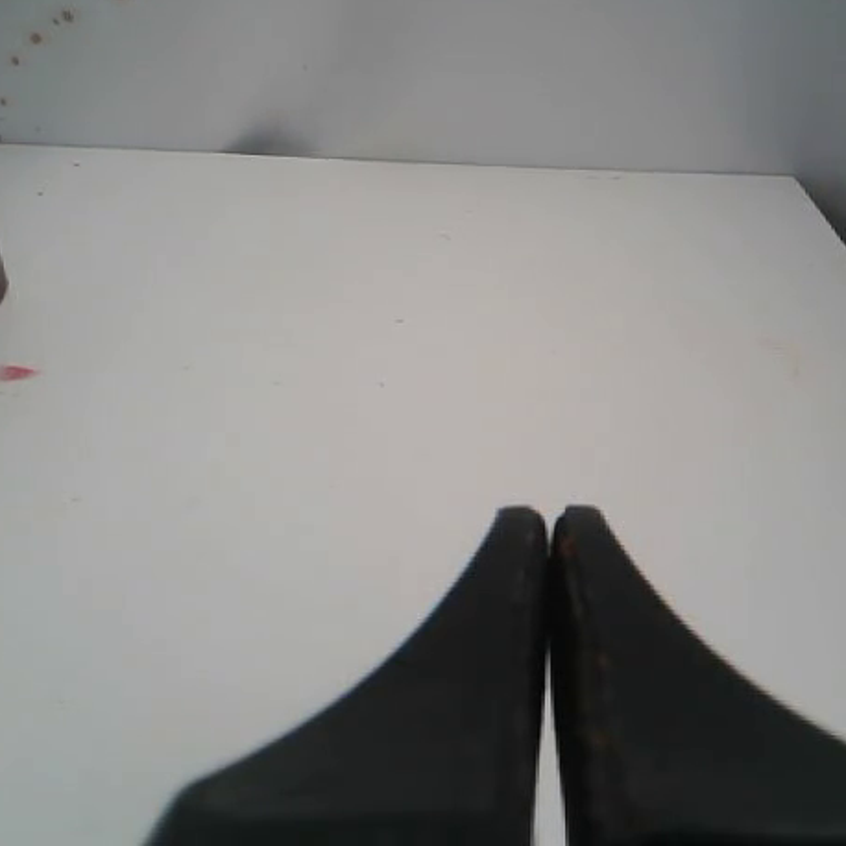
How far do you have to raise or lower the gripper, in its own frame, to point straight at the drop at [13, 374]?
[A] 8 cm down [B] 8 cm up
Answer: A
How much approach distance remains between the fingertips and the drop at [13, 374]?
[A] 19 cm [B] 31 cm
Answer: B
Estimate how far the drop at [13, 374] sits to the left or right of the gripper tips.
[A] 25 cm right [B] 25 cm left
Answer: B
